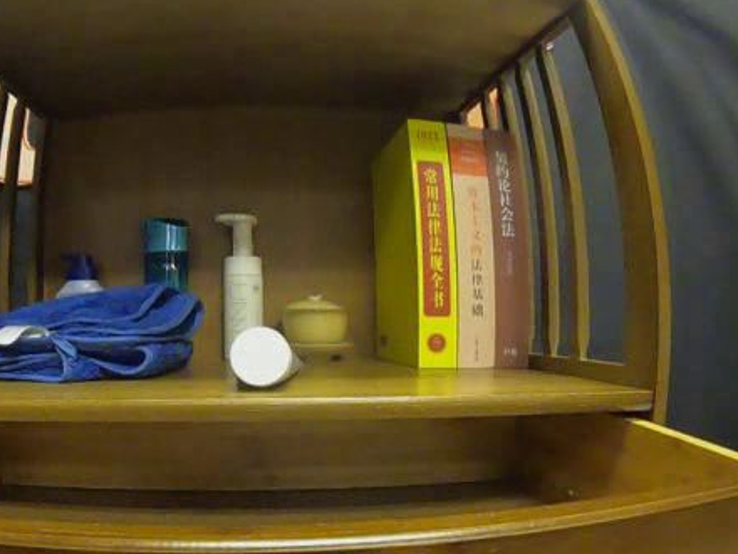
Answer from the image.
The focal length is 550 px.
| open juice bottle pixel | Not visible |
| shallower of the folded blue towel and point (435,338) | The folded blue towel |
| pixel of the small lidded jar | (316,321) |
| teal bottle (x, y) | (166,252) |
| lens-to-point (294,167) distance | 77 centimetres |
